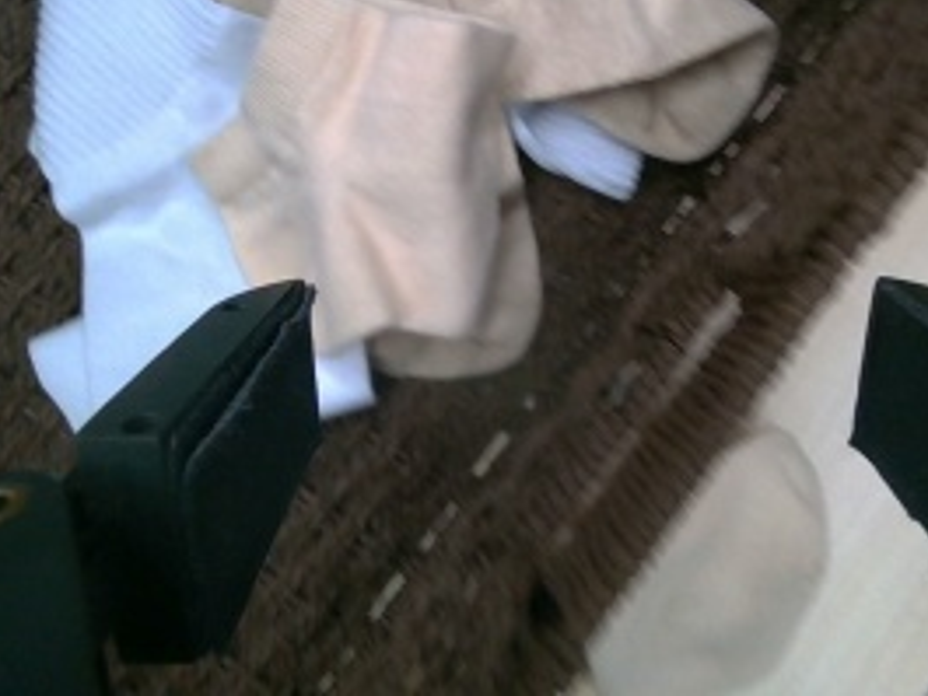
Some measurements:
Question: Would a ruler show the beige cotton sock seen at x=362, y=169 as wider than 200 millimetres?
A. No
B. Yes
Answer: A.

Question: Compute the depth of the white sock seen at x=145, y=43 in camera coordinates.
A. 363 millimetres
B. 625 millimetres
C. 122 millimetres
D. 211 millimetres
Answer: D.

